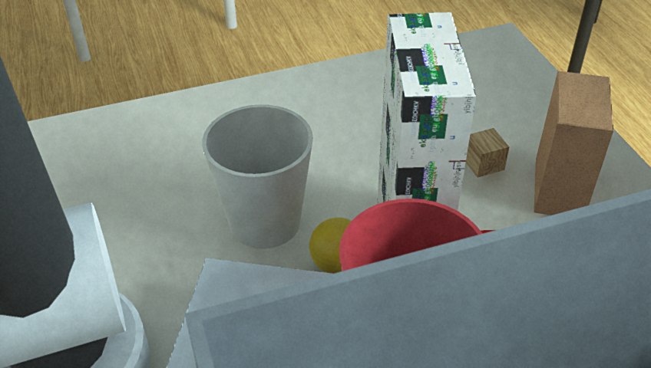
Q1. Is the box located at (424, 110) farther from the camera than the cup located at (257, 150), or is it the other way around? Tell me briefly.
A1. Farther: the cup

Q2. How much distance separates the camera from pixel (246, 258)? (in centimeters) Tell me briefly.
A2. I'd say 58.5 cm.

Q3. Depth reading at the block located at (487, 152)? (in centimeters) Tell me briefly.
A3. 63.0 cm from the camera.

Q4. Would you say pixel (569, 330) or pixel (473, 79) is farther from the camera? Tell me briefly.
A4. Pixel (473, 79) is deeper.

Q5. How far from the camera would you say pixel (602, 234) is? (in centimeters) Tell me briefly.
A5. Its depth is about 32.5 cm.

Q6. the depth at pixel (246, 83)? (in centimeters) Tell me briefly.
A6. I'd estimate 74.4 cm.

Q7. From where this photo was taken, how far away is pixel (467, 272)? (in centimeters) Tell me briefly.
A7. Estimated at 31.1 cm.

